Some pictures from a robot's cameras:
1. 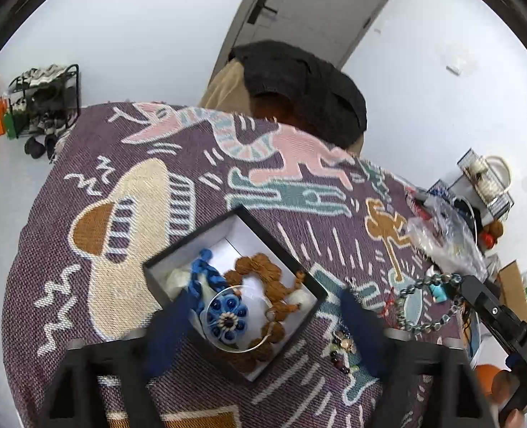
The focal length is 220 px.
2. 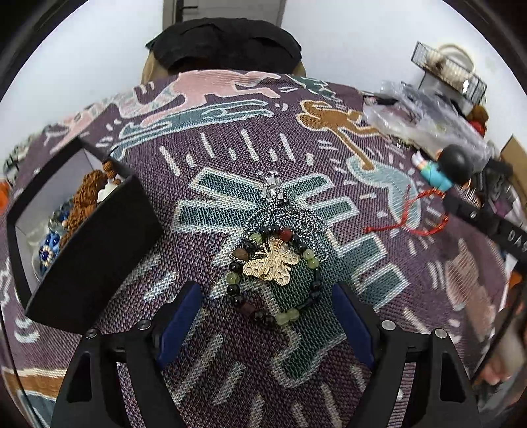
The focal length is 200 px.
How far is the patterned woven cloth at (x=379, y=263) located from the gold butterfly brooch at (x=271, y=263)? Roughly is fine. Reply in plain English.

The direct distance between the patterned woven cloth at (x=379, y=263) and the gold butterfly brooch at (x=271, y=263) works out to 0.09m.

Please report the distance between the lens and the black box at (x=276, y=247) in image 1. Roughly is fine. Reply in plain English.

Seen from the camera, the black box at (x=276, y=247) in image 1 lies at a depth of 0.20m.

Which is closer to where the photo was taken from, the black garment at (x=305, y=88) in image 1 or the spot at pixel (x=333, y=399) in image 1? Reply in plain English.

Of the spot at pixel (x=333, y=399) in image 1 and the black garment at (x=305, y=88) in image 1, the one nearer the lens is the spot at pixel (x=333, y=399) in image 1.

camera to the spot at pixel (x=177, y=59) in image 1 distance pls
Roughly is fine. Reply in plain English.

The range from the camera to the spot at pixel (x=177, y=59) in image 1 is 1.16m.

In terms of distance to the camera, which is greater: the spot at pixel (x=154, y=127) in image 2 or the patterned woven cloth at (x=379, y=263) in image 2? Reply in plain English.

For the spot at pixel (x=154, y=127) in image 2 versus the patterned woven cloth at (x=379, y=263) in image 2, the deeper object is the spot at pixel (x=154, y=127) in image 2.

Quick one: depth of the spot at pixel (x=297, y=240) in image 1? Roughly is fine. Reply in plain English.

The spot at pixel (x=297, y=240) in image 1 appears at a camera distance of 0.29m.

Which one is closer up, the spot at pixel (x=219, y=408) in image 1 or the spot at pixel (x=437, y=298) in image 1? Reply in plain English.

Between the spot at pixel (x=219, y=408) in image 1 and the spot at pixel (x=437, y=298) in image 1, the lens is nearest to the spot at pixel (x=219, y=408) in image 1.

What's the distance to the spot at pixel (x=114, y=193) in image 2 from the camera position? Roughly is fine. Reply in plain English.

The z-distance from the camera to the spot at pixel (x=114, y=193) in image 2 is 0.08m.

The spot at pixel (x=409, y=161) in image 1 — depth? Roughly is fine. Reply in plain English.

Along the camera's viewing axis, the spot at pixel (x=409, y=161) in image 1 is 0.94m out.

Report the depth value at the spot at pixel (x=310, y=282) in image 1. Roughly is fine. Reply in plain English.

Seen from the camera, the spot at pixel (x=310, y=282) in image 1 lies at a depth of 0.18m.

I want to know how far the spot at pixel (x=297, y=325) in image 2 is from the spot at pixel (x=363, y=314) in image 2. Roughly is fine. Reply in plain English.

A straight line from the spot at pixel (x=297, y=325) in image 2 to the spot at pixel (x=363, y=314) in image 2 would be 0.05m long.

